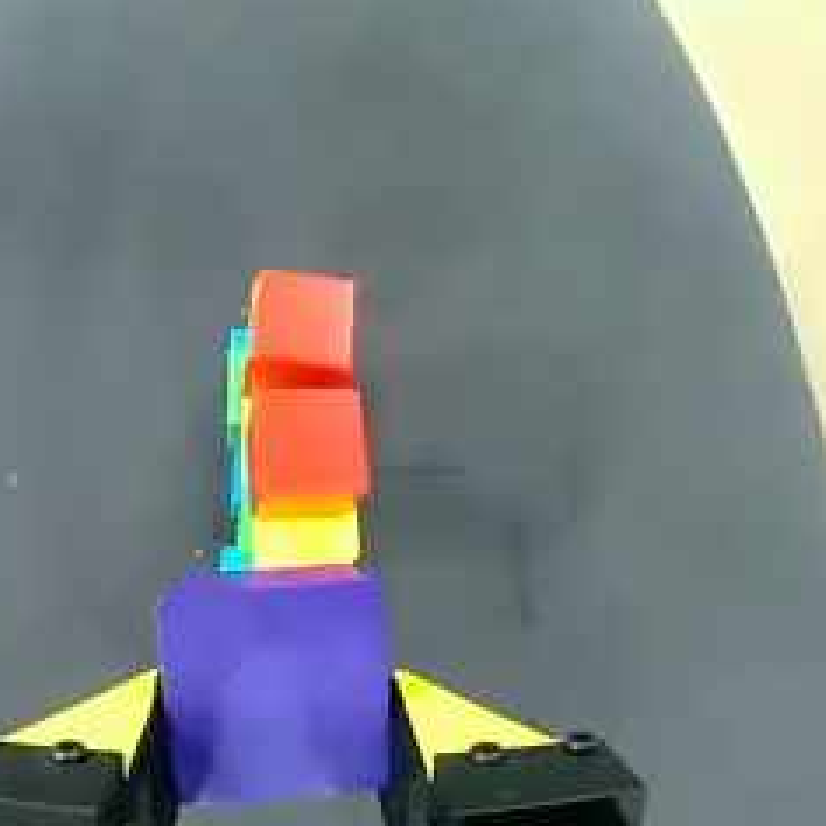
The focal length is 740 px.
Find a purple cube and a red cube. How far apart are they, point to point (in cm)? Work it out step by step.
Purple cube: pixel (271, 656), depth ~ 10.3 cm
Red cube: pixel (302, 313), depth ~ 21.3 cm
Offset across the image ~ 6.4 cm
Depth offset = 21.3 - 10.3 = 11.0 cm
Distance = sqrt(offset across the image**2 + depth offset**2) = sqrt(6.4**2 + 11.0**2) = 12.7 cm
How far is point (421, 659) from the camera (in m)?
0.294
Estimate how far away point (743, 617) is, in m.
0.316
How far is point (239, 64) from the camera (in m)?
0.408
